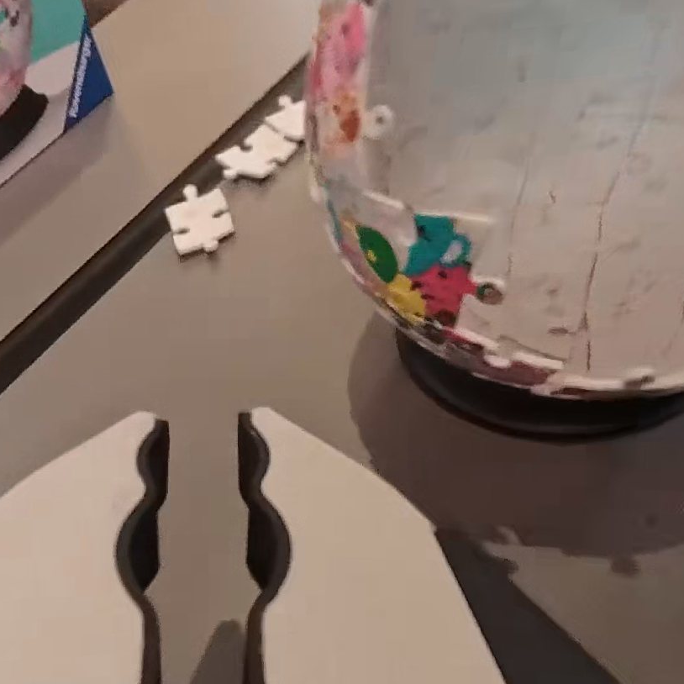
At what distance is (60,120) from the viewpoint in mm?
345

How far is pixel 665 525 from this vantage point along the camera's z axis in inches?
6.96

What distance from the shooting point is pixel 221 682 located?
6.12 inches

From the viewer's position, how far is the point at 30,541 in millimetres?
82

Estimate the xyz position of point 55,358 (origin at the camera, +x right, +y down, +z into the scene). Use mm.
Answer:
(-109, 7, 242)

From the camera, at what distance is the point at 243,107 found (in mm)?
338

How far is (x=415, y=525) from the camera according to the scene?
3.78 inches

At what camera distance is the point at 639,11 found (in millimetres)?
122

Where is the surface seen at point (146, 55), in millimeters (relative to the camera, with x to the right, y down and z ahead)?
(-111, -151, 391)

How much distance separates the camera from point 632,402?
7.69 inches

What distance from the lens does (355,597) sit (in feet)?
0.27
